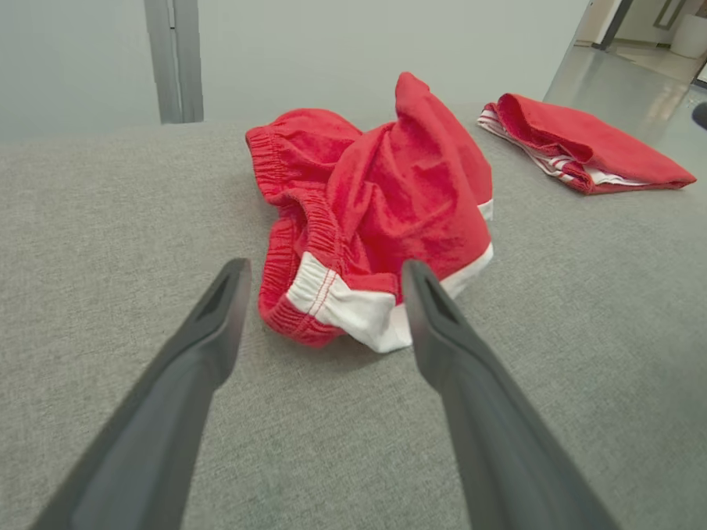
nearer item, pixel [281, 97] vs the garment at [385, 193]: the garment at [385, 193]
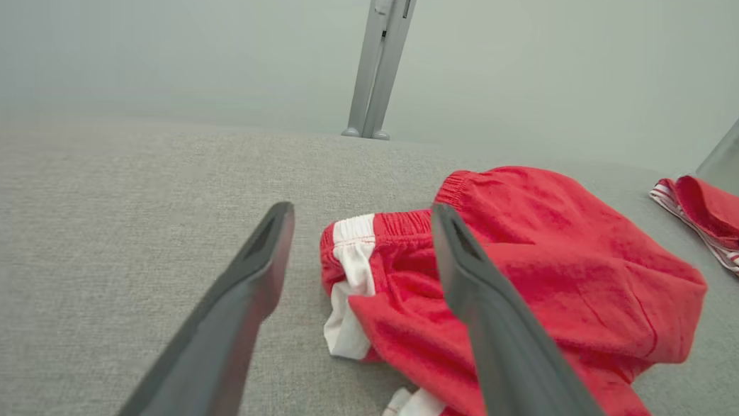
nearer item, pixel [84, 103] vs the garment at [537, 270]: the garment at [537, 270]
